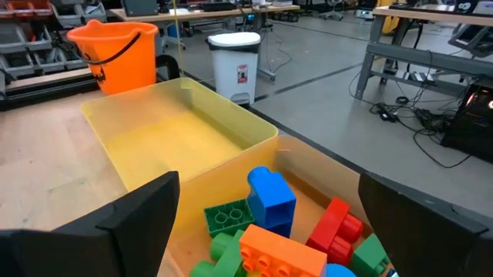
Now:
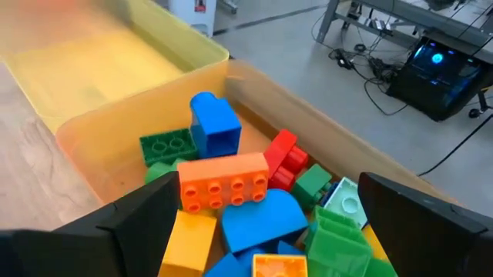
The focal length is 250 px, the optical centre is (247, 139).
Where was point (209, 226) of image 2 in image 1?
out of view
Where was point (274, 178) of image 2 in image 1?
[331, 248]
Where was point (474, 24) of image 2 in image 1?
out of view
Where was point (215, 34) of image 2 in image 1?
[256, 100]
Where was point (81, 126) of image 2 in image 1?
hidden
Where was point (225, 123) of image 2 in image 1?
[280, 196]
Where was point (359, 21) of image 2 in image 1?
[397, 76]
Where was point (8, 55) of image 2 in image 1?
[102, 140]
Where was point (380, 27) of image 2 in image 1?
[420, 79]
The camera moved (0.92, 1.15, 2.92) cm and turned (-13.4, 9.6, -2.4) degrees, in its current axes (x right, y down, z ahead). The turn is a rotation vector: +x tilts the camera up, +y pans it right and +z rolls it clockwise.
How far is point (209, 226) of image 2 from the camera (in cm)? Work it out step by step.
Match in image 1: out of view, so can't triangulate
Depth: about 18.1 cm
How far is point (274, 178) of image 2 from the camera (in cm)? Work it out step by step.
Match in image 1: (331, 248)
Lens distortion: small
Without the rotation = (331, 248) rotated by (13.4, -9.6, 2.4) degrees = (279, 183)
Shift in x = 279 - 274 = 5 px, too small to triangulate
Depth: about 22.4 cm
